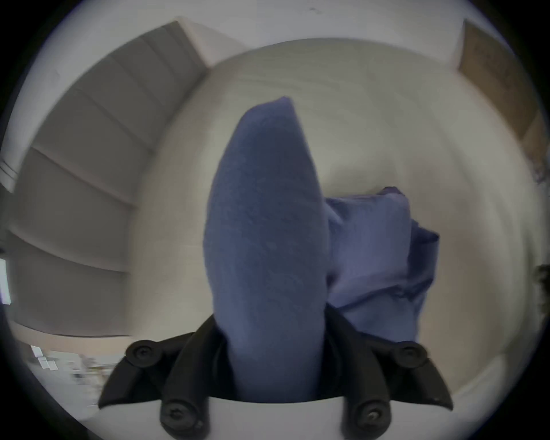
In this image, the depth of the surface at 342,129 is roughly 203mm.
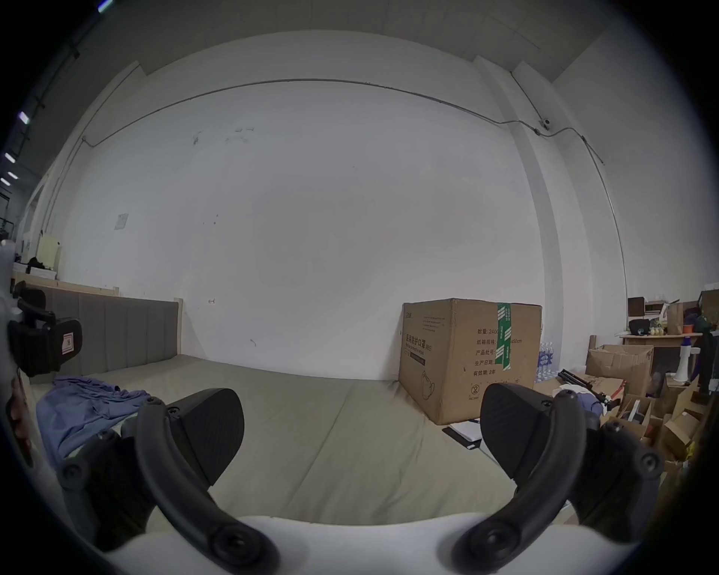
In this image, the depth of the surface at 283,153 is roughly 1359mm.
